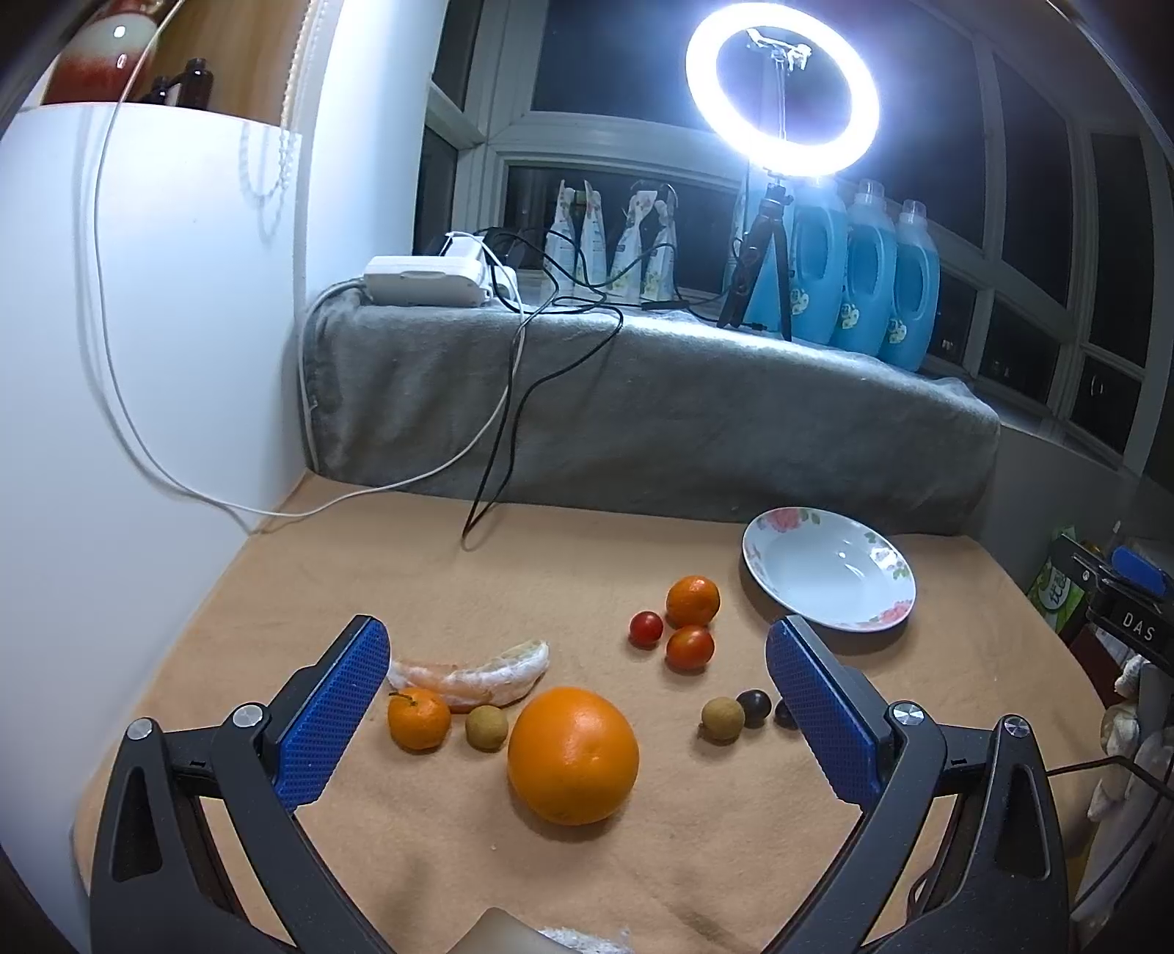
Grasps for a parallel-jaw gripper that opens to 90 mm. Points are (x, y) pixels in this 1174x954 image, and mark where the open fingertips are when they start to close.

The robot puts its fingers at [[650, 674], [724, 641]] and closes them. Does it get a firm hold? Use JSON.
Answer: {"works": true}

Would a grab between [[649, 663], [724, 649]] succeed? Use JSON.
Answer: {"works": true}

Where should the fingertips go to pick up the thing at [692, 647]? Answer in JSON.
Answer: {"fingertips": [[673, 629], [701, 682]]}

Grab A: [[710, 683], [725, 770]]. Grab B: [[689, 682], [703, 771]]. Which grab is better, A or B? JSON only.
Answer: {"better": "A", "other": "slips"}

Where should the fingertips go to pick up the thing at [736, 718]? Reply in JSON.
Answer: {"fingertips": [[685, 707], [751, 741]]}

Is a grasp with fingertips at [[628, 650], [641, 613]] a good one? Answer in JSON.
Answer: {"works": true}

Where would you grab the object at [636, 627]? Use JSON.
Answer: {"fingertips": [[640, 608], [643, 662]]}

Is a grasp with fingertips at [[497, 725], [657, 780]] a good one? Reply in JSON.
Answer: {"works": true}

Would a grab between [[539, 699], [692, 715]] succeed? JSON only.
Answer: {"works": false, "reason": "slips"}

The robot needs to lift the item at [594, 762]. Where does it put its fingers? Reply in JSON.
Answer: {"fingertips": [[488, 745], [657, 776]]}

